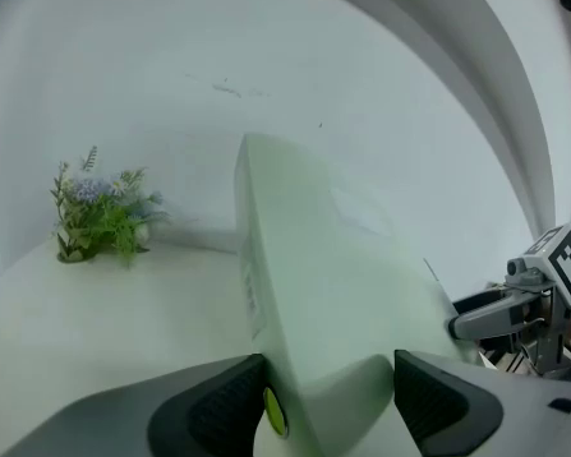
the folder at pixel (316, 301) distance to camera: 10.2 cm.
point (265, 387) distance to camera: 9.2 cm.
point (368, 167) distance to camera: 39.7 cm.
